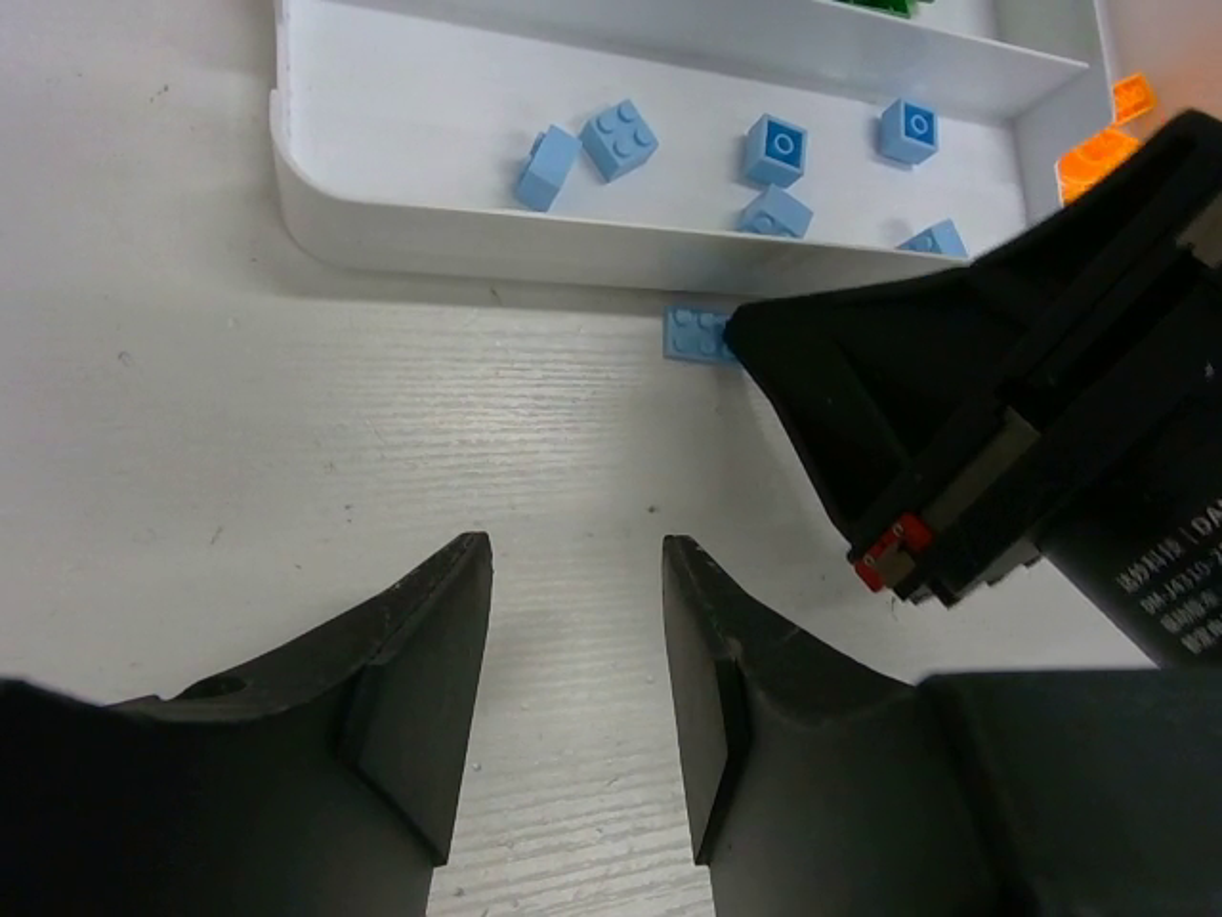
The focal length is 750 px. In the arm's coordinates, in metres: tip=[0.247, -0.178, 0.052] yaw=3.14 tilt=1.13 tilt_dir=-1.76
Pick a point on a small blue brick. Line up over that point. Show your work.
Small blue brick: pixel (617, 138)
Going straight down, the gripper lands at: (526, 568)
Error right in the picture ≈ 0.020 m
Error up in the picture ≈ 0.119 m
Picture right, in the arm's axes = (cos(yaw), sin(yaw)) = (cos(3.14), sin(3.14)) = (-1.000, 0.002)
Picture up, in the arm's axes = (-sin(yaw), cos(yaw)) = (-0.002, -1.000)
Move = error right * picture right + error up * picture up = 0.020 * (-1.000, 0.002) + 0.119 * (-0.002, -1.000) = (-0.020, -0.119) m
New position = tip + move = (0.247, -0.178) + (-0.020, -0.119) = (0.227, -0.297) m
Length of the move = sqrt((-0.020)^2 + (-0.119)^2) = 0.121 m
Already lined up (within 0.02 m)? 0.121 >= 0.02, so no
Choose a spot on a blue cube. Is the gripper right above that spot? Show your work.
Blue cube: pixel (909, 125)
Going straight down, the gripper lands at: (526, 568)
Error right in the picture ≈ 0.124 m
Error up in the picture ≈ 0.148 m
Picture right, in the arm's axes = (cos(yaw), sin(yaw)) = (cos(3.14), sin(3.14)) = (-1.000, 0.002)
Picture up, in the arm's axes = (-sin(yaw), cos(yaw)) = (-0.002, -1.000)
Move = error right * picture right + error up * picture up = 0.124 * (-1.000, 0.002) + 0.148 * (-0.002, -1.000) = (-0.124, -0.148) m
New position = tip + move = (0.247, -0.178) + (-0.124, -0.148) = (0.123, -0.326) m
Length of the move = sqrt((-0.124)^2 + (-0.148)^2) = 0.193 m
Lined up (within 0.02 m)? 0.193 >= 0.02, so no
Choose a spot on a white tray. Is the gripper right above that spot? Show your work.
White tray: pixel (409, 109)
Going straight down, the gripper lands at: (526, 568)
Error right in the picture ≈ -0.036 m
Error up in the picture ≈ 0.120 m
Picture right, in the arm's axes = (cos(yaw), sin(yaw)) = (cos(3.14), sin(3.14)) = (-1.000, 0.002)
Picture up, in the arm's axes = (-sin(yaw), cos(yaw)) = (-0.002, -1.000)
Move = error right * picture right + error up * picture up = -0.036 * (-1.000, 0.002) + 0.120 * (-0.002, -1.000) = (0.036, -0.120) m
New position = tip + move = (0.247, -0.178) + (0.036, -0.120) = (0.283, -0.298) m
Length of the move = sqrt(0.036^2 + (-0.120)^2) = 0.125 m
Lined up (within 0.02 m)? 0.125 >= 0.02, so no
